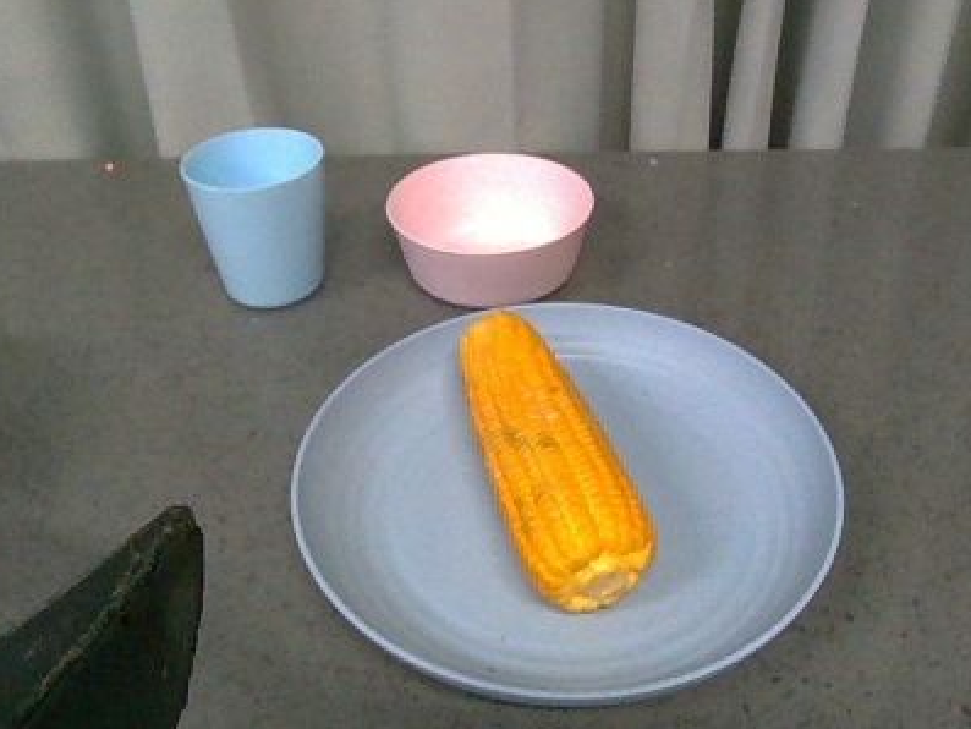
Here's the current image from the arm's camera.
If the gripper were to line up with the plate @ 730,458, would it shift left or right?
Right, as far as I can tell.
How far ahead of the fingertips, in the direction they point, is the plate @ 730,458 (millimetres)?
267 millimetres ahead.
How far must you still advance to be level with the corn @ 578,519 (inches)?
7.5 inches in the pointing direction.
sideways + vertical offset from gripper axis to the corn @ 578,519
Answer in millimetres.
In the gripper's frame, pointing the fingers straight at the corn @ 578,519 calls for a shift of 12 millimetres right and 173 millimetres down.
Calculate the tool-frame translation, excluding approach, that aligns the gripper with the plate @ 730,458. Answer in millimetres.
It's 84 millimetres right and 205 millimetres down in the gripper's frame.
